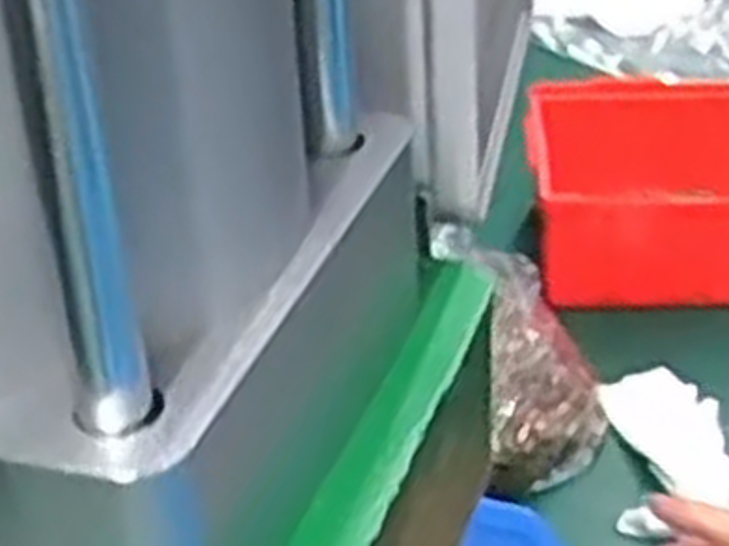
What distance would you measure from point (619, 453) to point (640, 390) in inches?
1.56

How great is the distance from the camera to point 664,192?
31.52 inches

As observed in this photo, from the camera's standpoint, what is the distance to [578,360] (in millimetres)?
646

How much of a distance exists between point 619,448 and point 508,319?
0.073 metres

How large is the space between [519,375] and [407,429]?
0.434 metres

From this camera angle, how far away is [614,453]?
24.52 inches

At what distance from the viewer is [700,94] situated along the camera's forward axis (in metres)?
0.770

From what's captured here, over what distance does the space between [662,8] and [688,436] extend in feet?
1.483

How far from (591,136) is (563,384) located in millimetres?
204

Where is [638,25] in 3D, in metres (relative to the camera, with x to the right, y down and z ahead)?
(0.181, -0.164, 0.976)

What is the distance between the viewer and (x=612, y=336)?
27.11 inches

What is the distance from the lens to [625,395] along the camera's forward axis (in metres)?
0.650

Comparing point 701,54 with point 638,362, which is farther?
point 701,54

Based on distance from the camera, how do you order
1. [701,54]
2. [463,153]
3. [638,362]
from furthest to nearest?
[701,54]
[638,362]
[463,153]

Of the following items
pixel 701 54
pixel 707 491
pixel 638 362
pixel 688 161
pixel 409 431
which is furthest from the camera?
pixel 701 54

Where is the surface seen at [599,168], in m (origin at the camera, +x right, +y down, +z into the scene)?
(0.127, -0.057, 0.797)

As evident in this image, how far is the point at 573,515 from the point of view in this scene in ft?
2.014

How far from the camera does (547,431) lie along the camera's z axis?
61.1cm

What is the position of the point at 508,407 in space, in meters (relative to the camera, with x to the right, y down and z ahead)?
(0.058, 0.055, 0.603)

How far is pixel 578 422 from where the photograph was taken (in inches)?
24.67

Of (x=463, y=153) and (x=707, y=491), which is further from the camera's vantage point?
(x=707, y=491)
